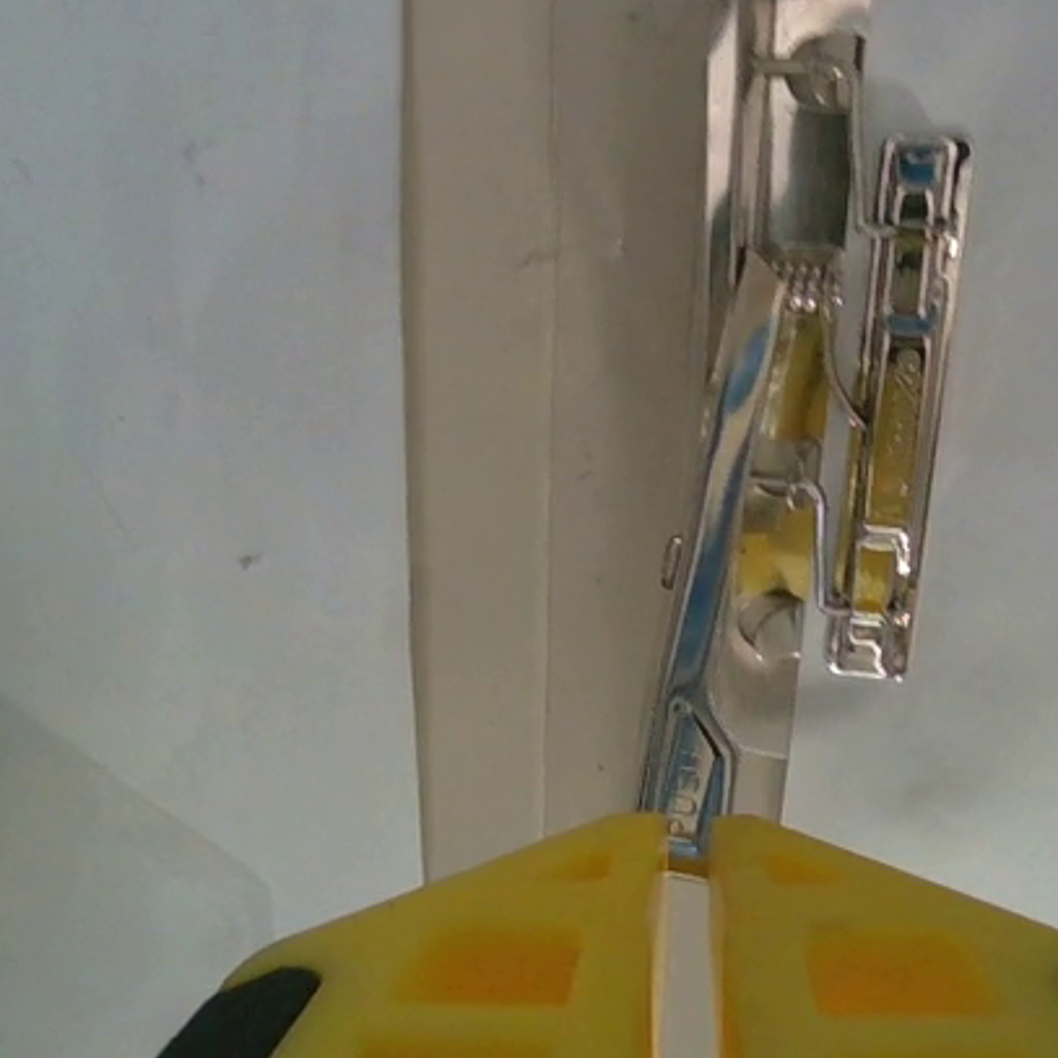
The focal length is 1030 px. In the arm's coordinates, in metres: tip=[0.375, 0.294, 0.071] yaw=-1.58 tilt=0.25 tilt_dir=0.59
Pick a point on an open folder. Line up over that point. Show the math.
Open folder: at (477, 263)
Going straight down, the gripper lands at: (724, 711)
Error right in the image ≈ -0.036 m
Error up in the image ≈ 0.052 m
Image right, in the arm's axes = (cos(yaw), sin(yaw)) = (cos(-1.58), sin(-1.58)) = (-0.009, -1.000)
Image up, in the arm's axes = (-sin(yaw), cos(yaw)) = (1.000, -0.009)
Move = error right × image right + error up × image up = -0.036 × (-0.009, -1.000) + 0.052 × (1.000, -0.009) = (0.052, 0.036) m
Target = tip + move = (0.375, 0.294) + (0.052, 0.036) = (0.427, 0.330) m
Distance to move = √(0.052² + 0.036²) = 0.063 m
Lined up to begin with (within 0.02 m)? 0.063 ≥ 0.02, so no
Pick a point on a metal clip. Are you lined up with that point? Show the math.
Metal clip: at (851, 471)
Going straight down, the gripper lands at: (724, 711)
Error right in the image ≈ 0.014 m
Error up in the image ≈ 0.026 m
Image right, in the arm's axes = (cos(yaw), sin(yaw)) = (cos(-1.58), sin(-1.58)) = (-0.009, -1.000)
Image up, in the arm's axes = (-sin(yaw), cos(yaw)) = (1.000, -0.009)
Move = error right × image right + error up × image up = 0.014 × (-0.009, -1.000) + 0.026 × (1.000, -0.009) = (0.026, -0.014) m
Target = tip + move = (0.375, 0.294) + (0.026, -0.014) = (0.401, 0.280) m
Distance to move = √(0.026² + (-0.014)²) = 0.030 m
Lined up (within 0.02 m)? 0.030 ≥ 0.02, so no
